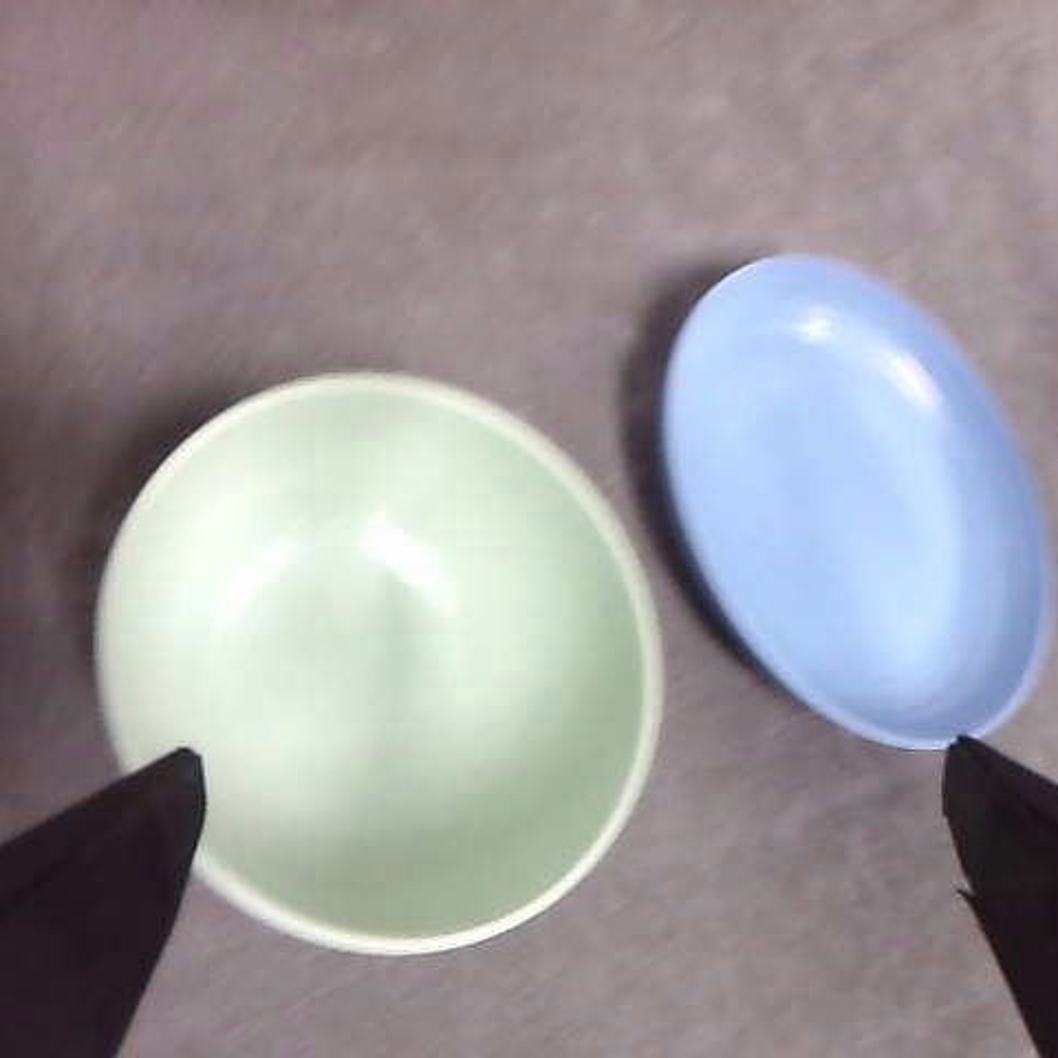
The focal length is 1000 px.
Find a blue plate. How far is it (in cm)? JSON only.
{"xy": [854, 490], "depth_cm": 41.1}
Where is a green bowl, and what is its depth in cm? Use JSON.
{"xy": [373, 600], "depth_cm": 29.1}
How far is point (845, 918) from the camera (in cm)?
34.7
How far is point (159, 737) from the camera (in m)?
0.234
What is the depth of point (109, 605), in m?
0.214
